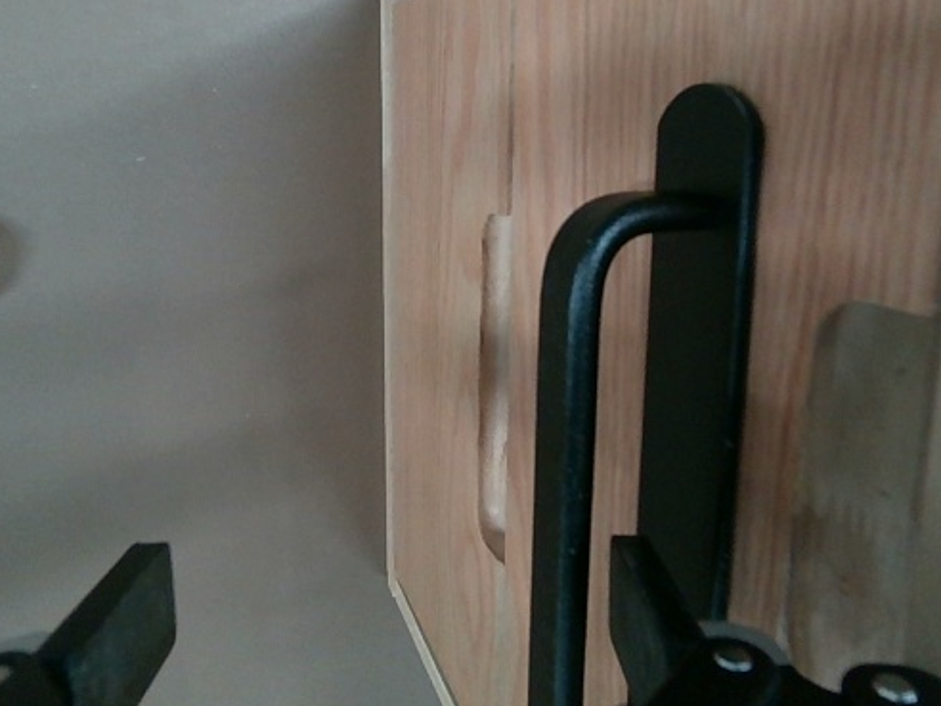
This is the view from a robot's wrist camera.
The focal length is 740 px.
forward gap from fingertips along the tool axis to the recessed grip seen at x=494, y=383 ... 0.10 m
lateral gap from the fingertips to the top drawer seen at x=838, y=96 ... right 0.08 m
left or right from the gripper to the recessed grip seen at x=494, y=383 ... right
the top drawer seen at x=838, y=96 up/down from approach axis (gripper frame) ... up 0.09 m
